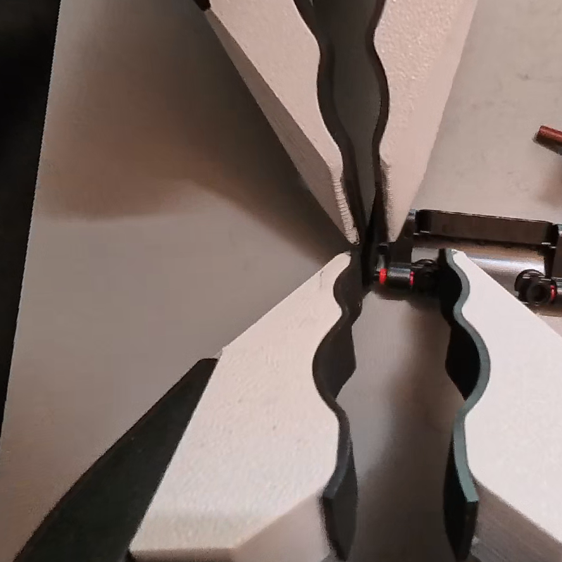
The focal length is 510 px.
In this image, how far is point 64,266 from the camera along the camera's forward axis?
0.562 ft

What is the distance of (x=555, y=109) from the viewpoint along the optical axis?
0.159m

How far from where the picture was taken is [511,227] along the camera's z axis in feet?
0.468

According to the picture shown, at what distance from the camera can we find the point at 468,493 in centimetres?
6.5

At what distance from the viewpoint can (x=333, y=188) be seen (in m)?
0.133

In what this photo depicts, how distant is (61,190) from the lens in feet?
0.590

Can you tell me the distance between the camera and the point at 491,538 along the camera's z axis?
0.210ft

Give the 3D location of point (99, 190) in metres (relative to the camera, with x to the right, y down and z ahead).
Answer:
(-0.051, -0.028, 0.178)

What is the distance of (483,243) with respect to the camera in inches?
5.81

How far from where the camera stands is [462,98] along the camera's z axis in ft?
0.546
